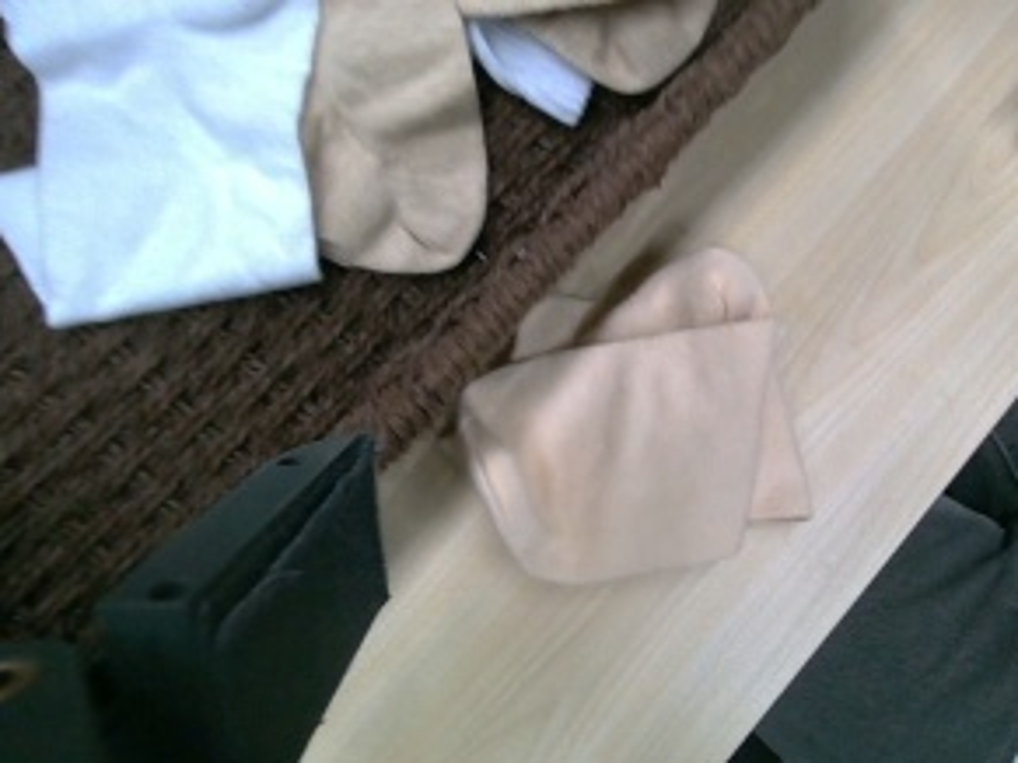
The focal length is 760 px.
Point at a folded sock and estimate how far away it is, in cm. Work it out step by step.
Pixel: (638, 428)
Edge pixels: (492, 513), (783, 368)
Size in pixels = √((783 − 492)² + (513 − 368)²) = 325 px
Real size ≈ 11.5 cm
Depth = focal length × real size ÷ size in pixels = 760 × 11.5 ÷ 325 = 26.9 cm
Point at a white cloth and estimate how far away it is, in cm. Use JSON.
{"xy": [166, 159], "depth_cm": 23.5}
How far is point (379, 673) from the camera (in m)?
0.267
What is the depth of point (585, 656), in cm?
28.1
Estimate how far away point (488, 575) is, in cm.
27.3
